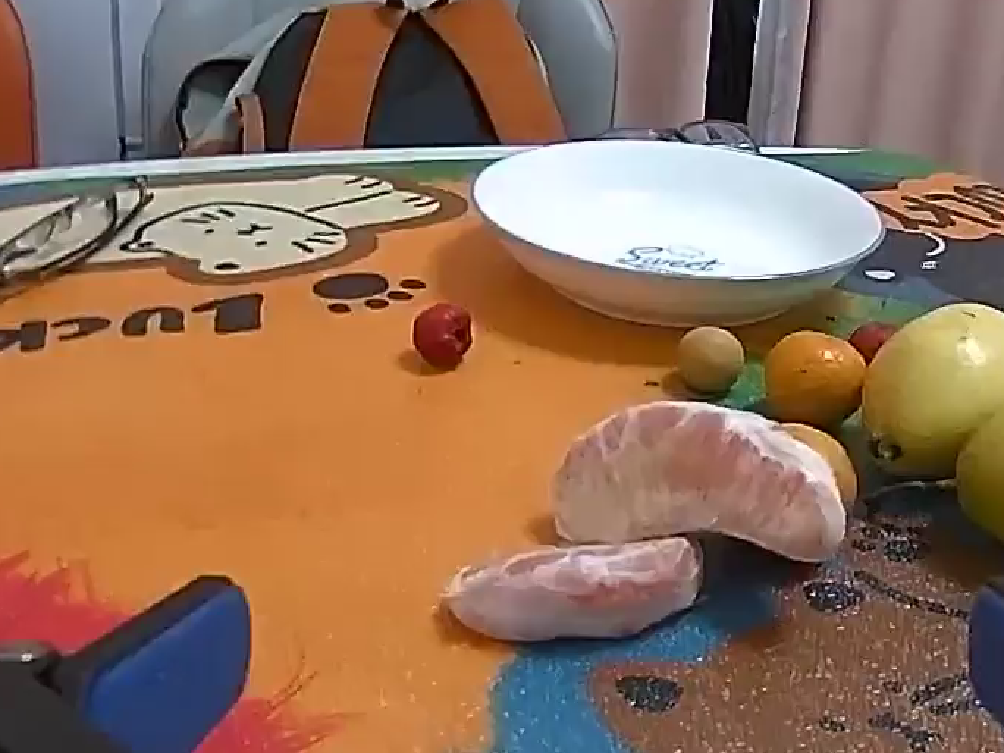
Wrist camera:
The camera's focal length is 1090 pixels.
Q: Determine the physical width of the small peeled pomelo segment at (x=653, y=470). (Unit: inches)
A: Around 1.5 inches.
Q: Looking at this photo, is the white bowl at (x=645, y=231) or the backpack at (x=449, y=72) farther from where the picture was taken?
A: The backpack.
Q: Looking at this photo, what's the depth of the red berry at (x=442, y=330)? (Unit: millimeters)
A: Around 436 millimeters.
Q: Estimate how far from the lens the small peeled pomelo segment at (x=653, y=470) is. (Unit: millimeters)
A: Around 323 millimeters.
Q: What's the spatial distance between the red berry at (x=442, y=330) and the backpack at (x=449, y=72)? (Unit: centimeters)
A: Around 59.2 centimeters.
